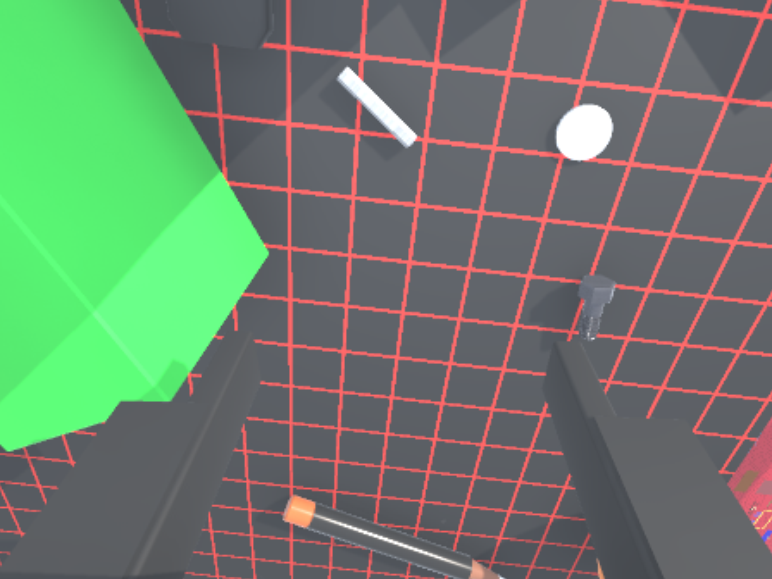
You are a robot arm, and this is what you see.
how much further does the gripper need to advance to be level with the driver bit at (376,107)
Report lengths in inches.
3.5 in
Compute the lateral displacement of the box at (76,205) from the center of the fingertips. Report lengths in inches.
3.1 in to the left
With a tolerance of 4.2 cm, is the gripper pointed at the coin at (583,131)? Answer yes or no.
no
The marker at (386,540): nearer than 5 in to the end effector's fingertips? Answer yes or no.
no
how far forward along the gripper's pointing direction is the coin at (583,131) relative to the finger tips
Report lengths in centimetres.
9.0 cm
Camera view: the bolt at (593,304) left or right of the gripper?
right
